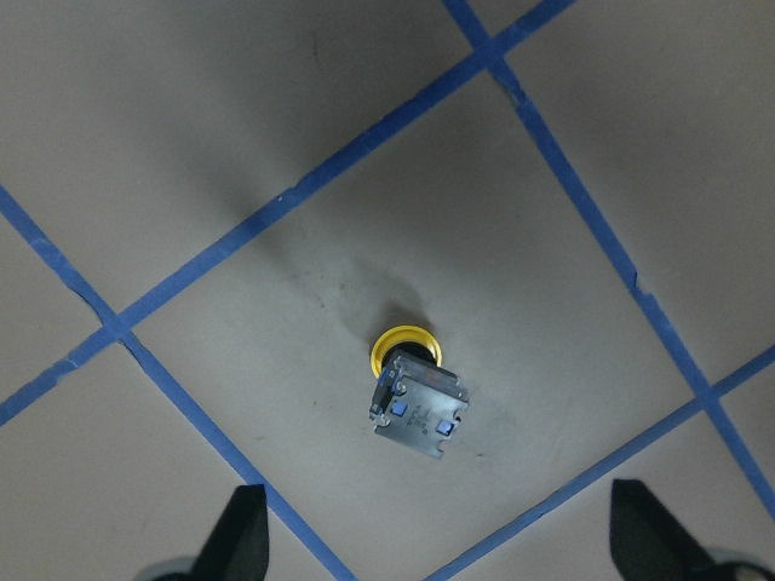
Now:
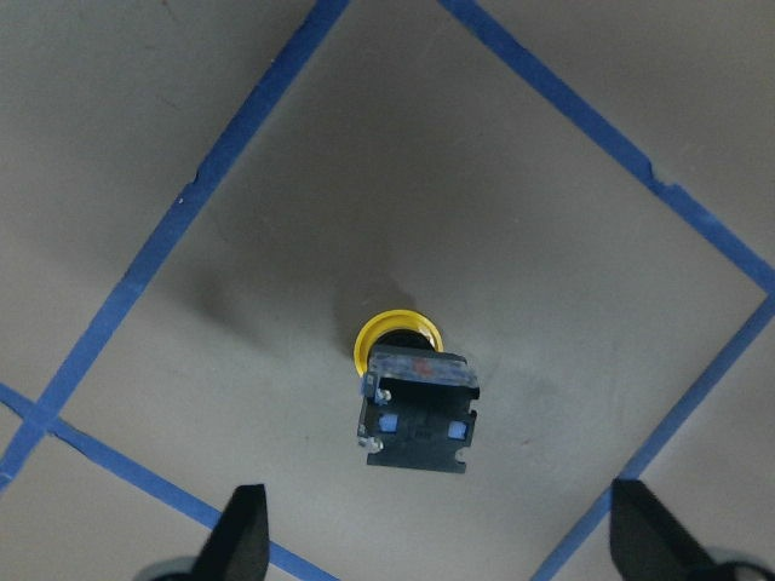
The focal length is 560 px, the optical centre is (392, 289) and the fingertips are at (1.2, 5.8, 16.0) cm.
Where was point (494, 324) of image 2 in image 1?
[484, 359]
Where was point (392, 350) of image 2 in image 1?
[411, 357]
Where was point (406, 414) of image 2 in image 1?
[412, 405]
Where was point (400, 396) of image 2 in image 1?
[411, 392]
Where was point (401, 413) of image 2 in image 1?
[409, 403]
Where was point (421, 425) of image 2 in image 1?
[421, 416]
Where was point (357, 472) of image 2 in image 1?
[346, 440]
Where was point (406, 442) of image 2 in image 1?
[406, 425]
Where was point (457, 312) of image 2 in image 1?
[459, 342]
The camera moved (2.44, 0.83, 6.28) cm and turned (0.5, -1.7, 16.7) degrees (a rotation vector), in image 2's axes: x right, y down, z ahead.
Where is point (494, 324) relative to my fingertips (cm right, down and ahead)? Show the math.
In image 1: (484, 359)
Lens distortion: small
Corrected for the turn = (484, 359) rotated by (-0.5, 1.7, -16.7) degrees = (518, 332)
Parallax in x = 518 − 494 = 24 px
Pixels from centre = 518 − 392 = 126 px
Depth = (focal length × move right − pixels from centre × move ahead) / parallax = (560 × 2.44 − 126 × 6.28) / 24 = (1366.4 − 791.28) / 24 = 575.12 / 24 = 24.0 cm
Right of the camera = (x − centre x) × depth / focal length = (494 − 392) × 24.0 / 560 = 4.4 cm
Down from the camera = (y − centre y) × depth / focal length = (324 − 289) × 24.0 / 560 = 1.5 cm
Offset = (right, down, depth) − fingertips = (4.4, 1.5, 24.0) − (1.2, 5.8, 16.0) = (3.2, -4.3, 8.0) cm
Would the fingertips close on that exact spot? no
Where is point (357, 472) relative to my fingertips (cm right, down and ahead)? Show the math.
In image 1: (346, 440)
Lens distortion: small
Corrected for the turn = (346, 440) rotated by (-0.5, 1.7, -16.7) degrees = (408, 450)
Parallax in x = 408 − 357 = 51 px
Pixels from centre = 408 − 392 = 16 px
Depth = (focal length × move right − pixels from centre × move ahead) / parallax = (560 × 2.44 − 16 × 6.28) / 51 = (1366.4 − 100.48) / 51 = 1265.92 / 51 = 24.8 cm
Right of the camera = (x − centre x) × depth / focal length = (357 − 392) × 24.8 / 560 = -1.6 cm
Down from the camera = (y − centre y) × depth / focal length = (472 − 289) × 24.8 / 560 = 8.1 cm
Offset = (right, down, depth) − fingertips = (-1.6, 8.1, 24.8) − (1.2, 5.8, 16.0) = (-2.8, 2.3, 8.8) cm
Would the fingertips close on that exact spot? no
